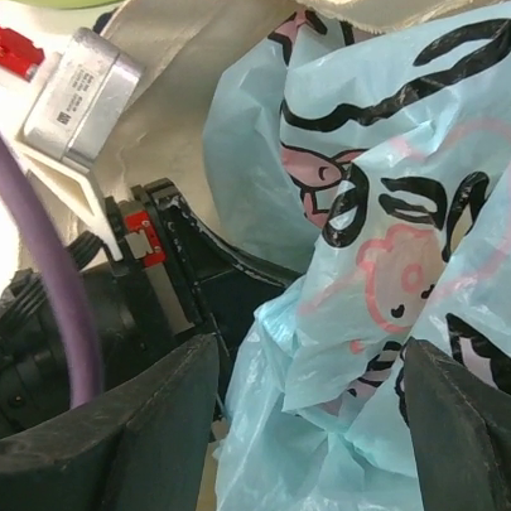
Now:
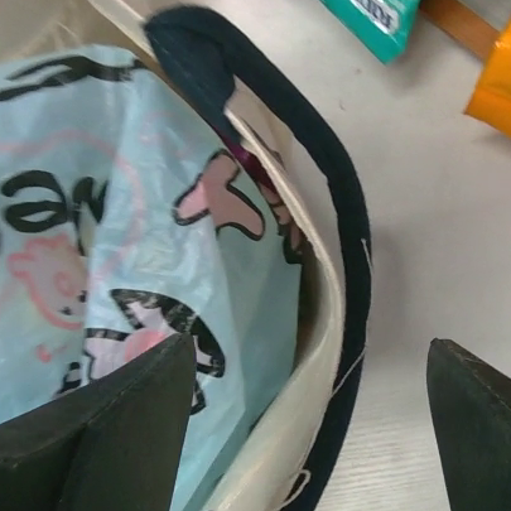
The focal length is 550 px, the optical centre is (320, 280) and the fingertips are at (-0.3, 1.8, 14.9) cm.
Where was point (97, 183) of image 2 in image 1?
[489, 183]
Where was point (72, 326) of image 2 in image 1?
[396, 329]
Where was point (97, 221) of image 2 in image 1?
[469, 230]
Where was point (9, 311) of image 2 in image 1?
[339, 299]
